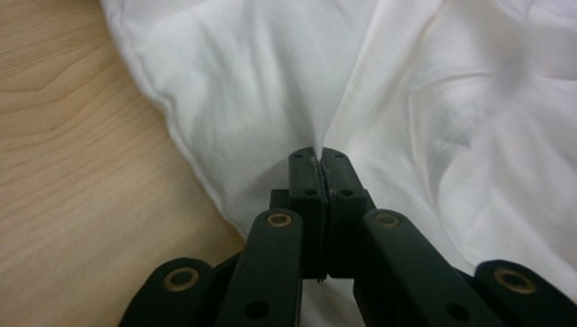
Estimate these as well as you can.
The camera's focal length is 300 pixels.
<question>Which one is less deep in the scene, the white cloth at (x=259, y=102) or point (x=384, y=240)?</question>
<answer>point (x=384, y=240)</answer>
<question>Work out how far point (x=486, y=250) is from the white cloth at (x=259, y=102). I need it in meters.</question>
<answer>about 0.110 m</answer>
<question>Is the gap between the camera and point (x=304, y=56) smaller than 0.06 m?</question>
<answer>no</answer>
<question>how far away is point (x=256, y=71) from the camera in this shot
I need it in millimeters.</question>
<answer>about 119 mm</answer>
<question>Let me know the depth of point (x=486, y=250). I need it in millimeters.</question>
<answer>about 121 mm</answer>
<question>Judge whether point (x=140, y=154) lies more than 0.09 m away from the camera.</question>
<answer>yes</answer>
